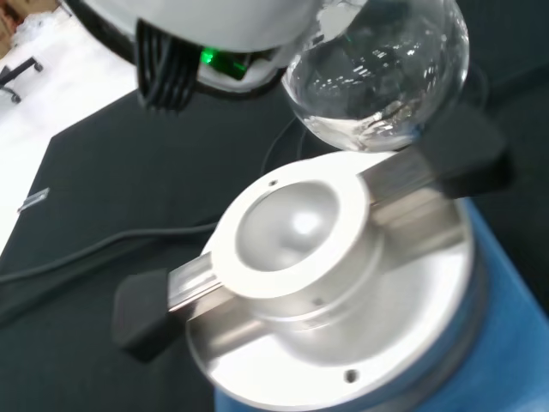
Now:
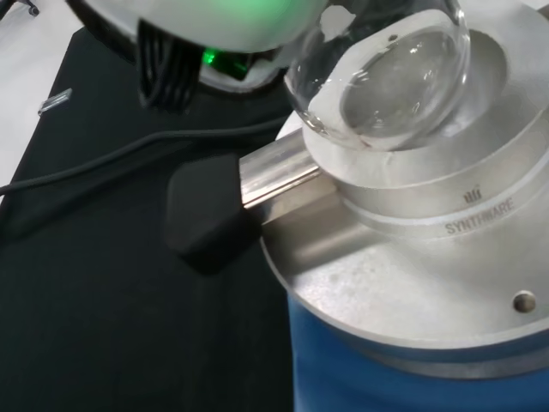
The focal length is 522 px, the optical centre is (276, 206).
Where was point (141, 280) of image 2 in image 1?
[105, 365]
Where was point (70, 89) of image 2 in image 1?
[48, 188]
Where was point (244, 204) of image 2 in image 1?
[169, 308]
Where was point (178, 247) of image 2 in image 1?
[121, 343]
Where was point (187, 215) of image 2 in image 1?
[128, 317]
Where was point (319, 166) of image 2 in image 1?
[221, 281]
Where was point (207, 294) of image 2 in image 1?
[160, 376]
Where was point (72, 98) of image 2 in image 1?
[49, 197]
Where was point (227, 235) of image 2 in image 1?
[158, 332]
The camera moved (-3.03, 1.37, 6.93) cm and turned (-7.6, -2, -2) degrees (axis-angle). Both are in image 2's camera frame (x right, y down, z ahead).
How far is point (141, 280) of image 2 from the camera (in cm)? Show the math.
Same point in image 1: (105, 365)
Lens distortion: small
With the camera's turn undone = (105, 365) rotated by (7.6, 2, 2) degrees = (126, 285)
Shift in x = 126 - 141 = -15 px
Pixels from centre = 126 - 276 = -150 px
Depth = (focal length · move right - pixels from centre · move ahead) / shift = (522 · (-3.03) - (-150) · 6.93) / (-15) = (-1581.66 - (-1039.5)) / (-15) = -542.16 / (-15) = 36.1 cm
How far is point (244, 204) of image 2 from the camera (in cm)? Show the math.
Same point in image 1: (169, 308)
Lens distortion: small
With the camera's turn undone = (169, 308) rotated by (7.6, 2, 2) degrees = (187, 234)
Shift in x = 187 - 244 = -57 px
Pixels from centre = 187 - 276 = -89 px
Depth = (focal length · move right - pixels from centre · move ahead) / shift = (522 · (-3.03) - (-89) · 6.93) / (-57) = (-1581.66 - (-616.77)) / (-57) = -964.89 / (-57) = 16.9 cm
